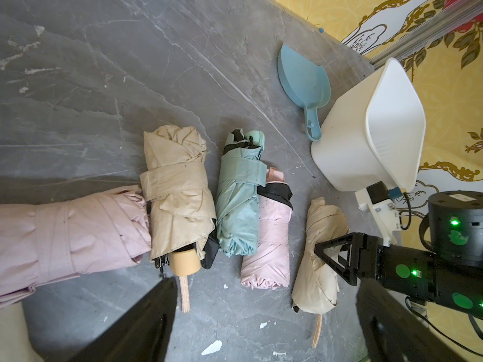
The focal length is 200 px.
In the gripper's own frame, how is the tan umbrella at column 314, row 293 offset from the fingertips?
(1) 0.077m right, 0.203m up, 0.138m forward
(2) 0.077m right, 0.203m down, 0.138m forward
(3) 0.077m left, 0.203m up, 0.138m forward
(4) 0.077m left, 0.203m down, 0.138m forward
2
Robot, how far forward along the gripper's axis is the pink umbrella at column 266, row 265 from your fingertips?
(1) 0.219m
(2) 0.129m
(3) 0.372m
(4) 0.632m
2
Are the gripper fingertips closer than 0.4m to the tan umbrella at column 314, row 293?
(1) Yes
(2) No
1
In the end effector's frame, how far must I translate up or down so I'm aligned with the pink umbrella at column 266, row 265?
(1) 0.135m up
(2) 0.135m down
2
